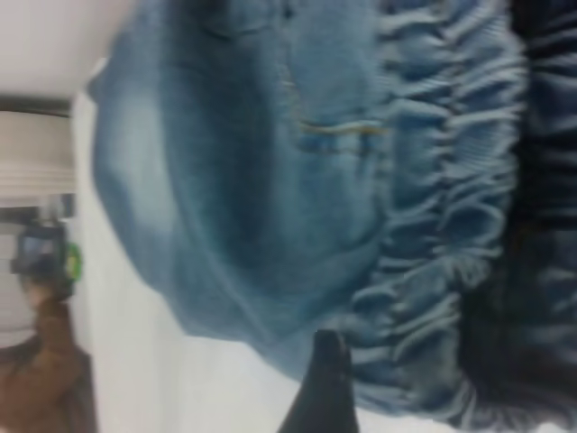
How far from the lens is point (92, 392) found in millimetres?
2103

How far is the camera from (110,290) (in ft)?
2.411

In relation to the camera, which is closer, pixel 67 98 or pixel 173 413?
pixel 173 413

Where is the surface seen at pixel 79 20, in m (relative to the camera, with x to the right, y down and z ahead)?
(-0.251, -0.247, 0.680)

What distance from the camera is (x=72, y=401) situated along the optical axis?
208.3 cm

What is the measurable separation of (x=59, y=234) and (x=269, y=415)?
1925 millimetres

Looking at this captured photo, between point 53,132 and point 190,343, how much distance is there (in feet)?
2.241

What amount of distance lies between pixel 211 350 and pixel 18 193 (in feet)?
2.498

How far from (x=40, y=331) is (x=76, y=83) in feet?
4.831

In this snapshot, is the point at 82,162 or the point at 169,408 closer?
the point at 169,408

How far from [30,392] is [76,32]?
1.704 m

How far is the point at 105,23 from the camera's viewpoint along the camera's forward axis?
0.693 meters

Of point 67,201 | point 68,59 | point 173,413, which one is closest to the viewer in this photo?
point 173,413

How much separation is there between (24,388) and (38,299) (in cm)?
37.3

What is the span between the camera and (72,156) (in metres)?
1.015

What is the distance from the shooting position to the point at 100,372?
821 millimetres

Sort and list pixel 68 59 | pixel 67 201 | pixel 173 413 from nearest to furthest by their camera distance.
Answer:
pixel 173 413 < pixel 68 59 < pixel 67 201

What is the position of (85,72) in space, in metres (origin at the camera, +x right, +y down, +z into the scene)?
(-0.308, -0.231, 0.857)

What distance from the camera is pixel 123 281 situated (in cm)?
66.9

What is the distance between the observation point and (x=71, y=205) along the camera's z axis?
5.994ft

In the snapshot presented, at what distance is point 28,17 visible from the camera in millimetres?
663

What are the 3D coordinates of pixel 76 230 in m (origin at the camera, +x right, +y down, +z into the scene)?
(-0.686, 0.030, 1.823)
